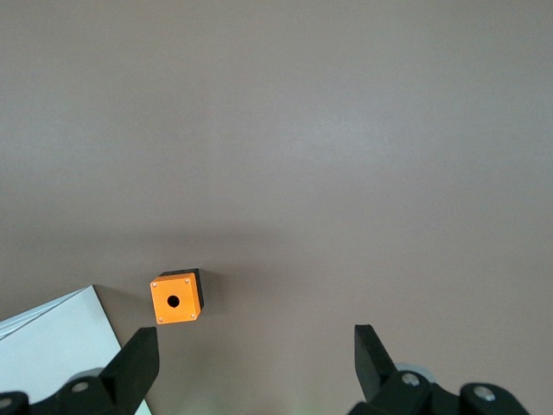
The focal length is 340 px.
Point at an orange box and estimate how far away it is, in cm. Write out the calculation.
Position in the image: (177, 297)
Opposite edges: (173, 271), (180, 321)
Span in the image = sqrt((180 - 173)^2 + (321 - 271)^2) = 50 px
True span ≈ 8.8 cm
Distance from the camera = focal length * true span / span in the image = 340 * 8.8 / 50 = 59.8 cm
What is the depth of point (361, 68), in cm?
59.9
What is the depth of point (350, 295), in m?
0.646
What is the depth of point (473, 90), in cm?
60.0
